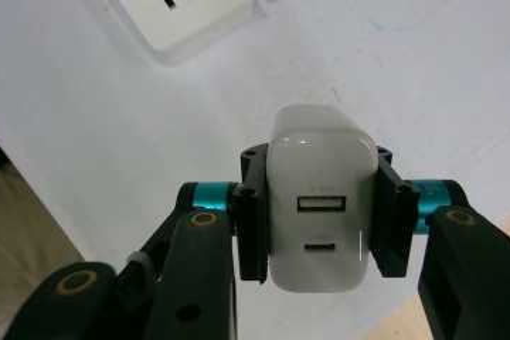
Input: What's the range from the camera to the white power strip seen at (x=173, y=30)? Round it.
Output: 0.22 m, roughly.
